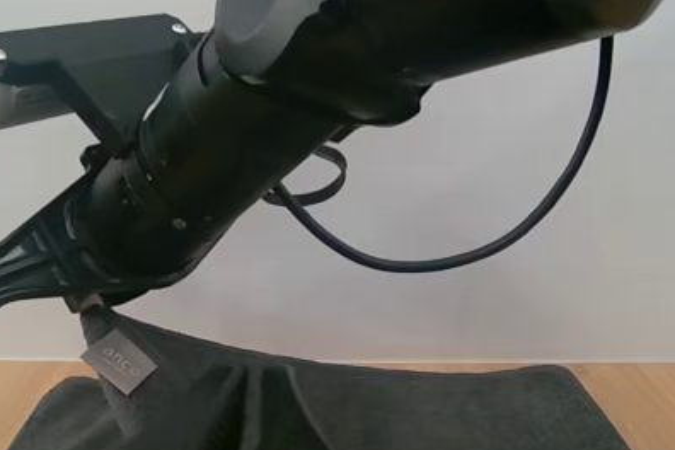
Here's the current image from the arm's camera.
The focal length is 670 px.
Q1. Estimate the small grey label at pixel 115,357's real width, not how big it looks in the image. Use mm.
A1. 21 mm

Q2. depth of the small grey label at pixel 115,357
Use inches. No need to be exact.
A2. 13 in

